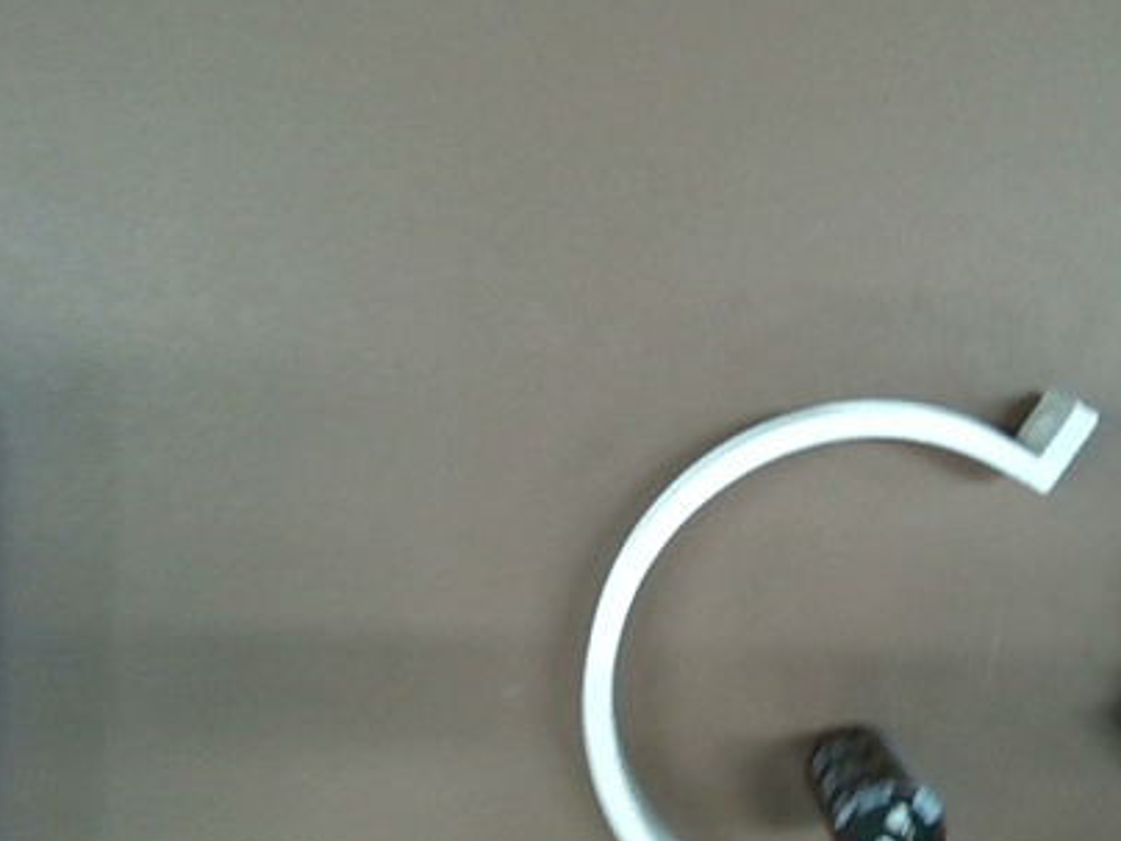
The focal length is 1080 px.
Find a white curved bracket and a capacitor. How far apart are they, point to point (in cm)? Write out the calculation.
White curved bracket: pixel (1033, 459), depth ≈ 28.8 cm
Capacitor: pixel (886, 820), depth ≈ 27.8 cm
Offset across the image ≈ 10.2 cm
Depth offset = 28.8 − 27.8 = 1.0 cm
Total distance = √(offset across the image² + depth offset²) = √(10.2² + 1.0²) = 10.2 cm
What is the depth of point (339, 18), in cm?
28.6
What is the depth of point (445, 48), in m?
0.289
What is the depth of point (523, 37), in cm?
28.9
